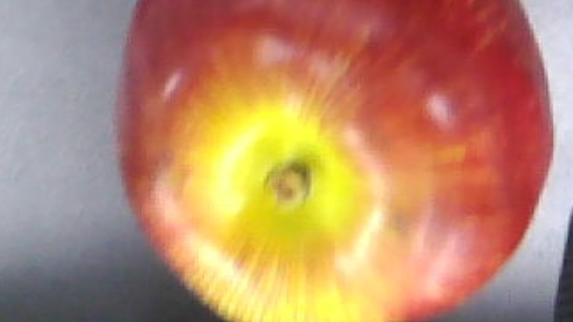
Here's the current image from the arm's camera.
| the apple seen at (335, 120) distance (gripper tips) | 23mm |
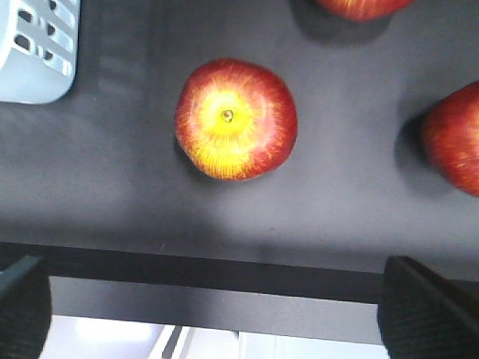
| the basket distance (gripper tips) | 160mm |
